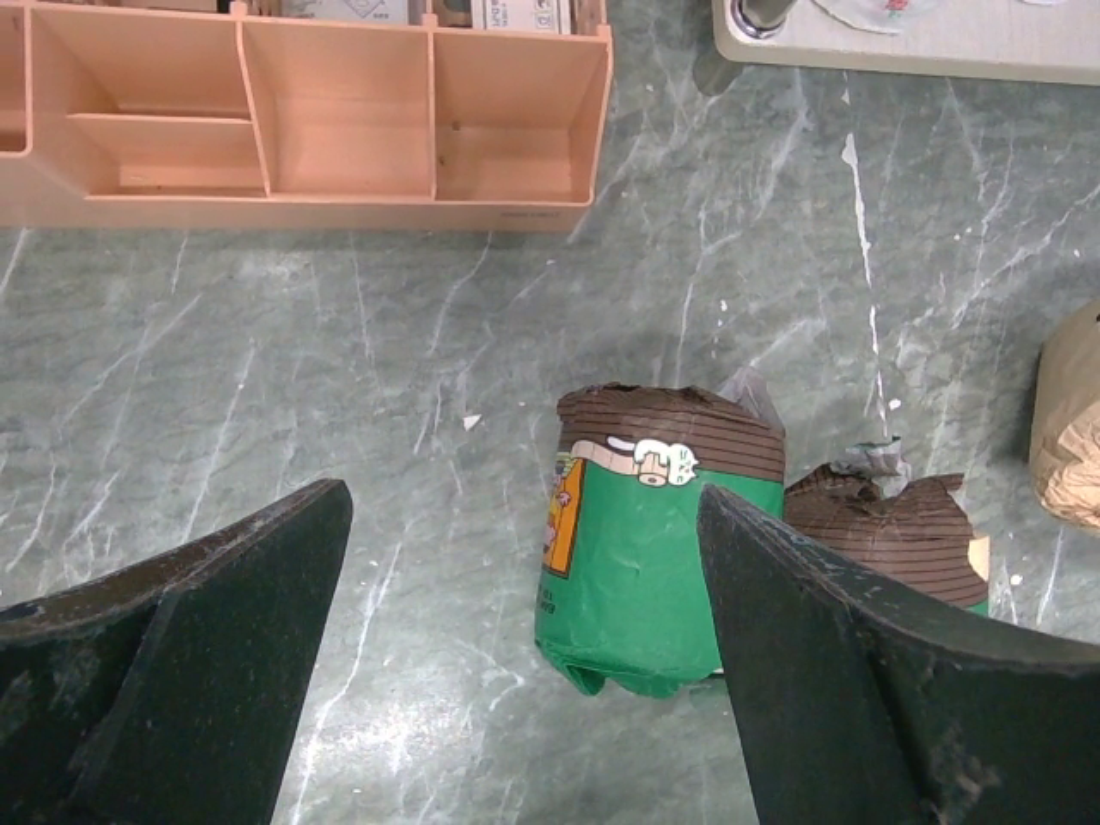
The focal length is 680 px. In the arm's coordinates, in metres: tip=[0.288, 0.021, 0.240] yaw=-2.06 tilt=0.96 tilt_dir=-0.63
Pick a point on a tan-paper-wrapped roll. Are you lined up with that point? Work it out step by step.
Tan-paper-wrapped roll: at (1068, 399)
Where the gripper would land if lowered vertically: (481, 482)
Error right in the picture ≈ 0.300 m
Error up in the picture ≈ 0.042 m
Picture right, in the arm's axes = (cos(yaw), sin(yaw)) = (cos(-2.06), sin(-2.06)) = (-0.470, -0.883)
Picture up, in the arm's axes = (-sin(yaw), cos(yaw)) = (0.883, -0.470)
Move = error right × picture right + error up × picture up = 0.300 × (-0.470, -0.883) + 0.042 × (0.883, -0.470) = (-0.104, -0.285) m
Target = tip + move = (0.288, 0.021) + (-0.104, -0.285) = (0.184, -0.264) m
Length of the move = √((-0.104)² + (-0.285)²) = 0.303 m
Lined up (within 0.02 m)? 0.303 ≥ 0.02, so no
